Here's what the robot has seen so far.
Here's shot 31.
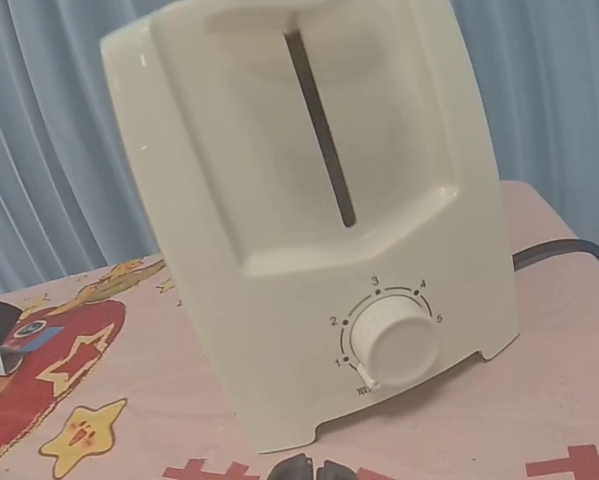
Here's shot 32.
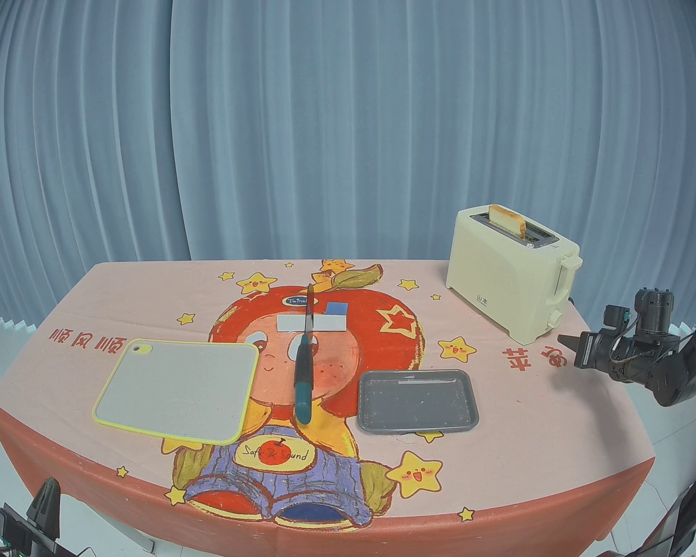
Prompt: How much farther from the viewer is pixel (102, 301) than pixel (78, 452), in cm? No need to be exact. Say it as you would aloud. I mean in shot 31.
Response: Twenty-two centimetres

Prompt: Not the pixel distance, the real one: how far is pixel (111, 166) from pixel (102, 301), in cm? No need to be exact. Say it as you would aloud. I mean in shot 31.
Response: Eighty-one centimetres

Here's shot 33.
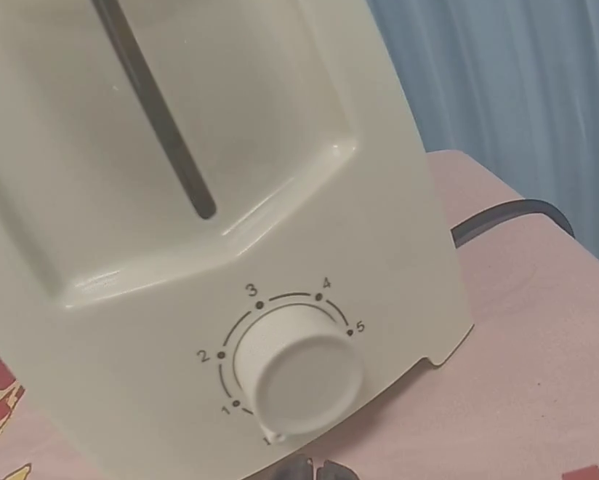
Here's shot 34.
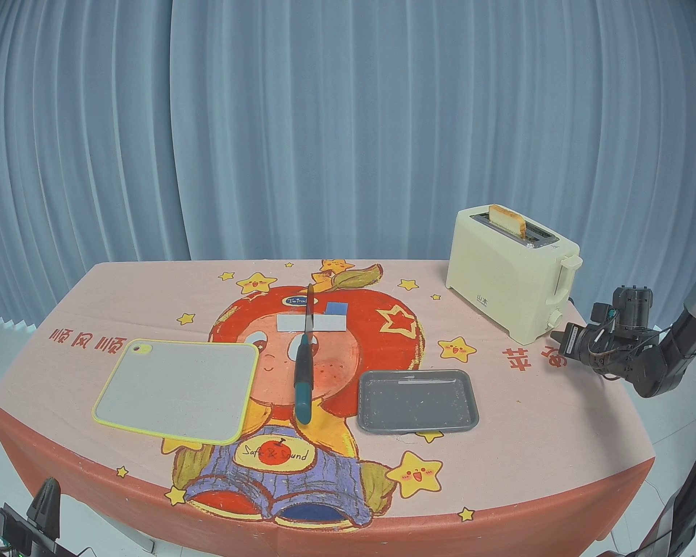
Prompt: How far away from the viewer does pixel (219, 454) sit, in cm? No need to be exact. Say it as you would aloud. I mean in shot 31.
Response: Fifteen centimetres

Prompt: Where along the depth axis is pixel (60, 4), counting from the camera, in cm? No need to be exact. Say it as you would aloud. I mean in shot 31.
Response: Eighty-five centimetres

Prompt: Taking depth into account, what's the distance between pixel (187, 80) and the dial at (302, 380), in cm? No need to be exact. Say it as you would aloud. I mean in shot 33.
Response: Seven centimetres

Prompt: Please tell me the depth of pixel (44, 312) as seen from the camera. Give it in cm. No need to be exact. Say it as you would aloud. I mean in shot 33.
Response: Seven centimetres

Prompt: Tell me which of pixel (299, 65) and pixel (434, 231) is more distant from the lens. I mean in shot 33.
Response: Pixel (434, 231)

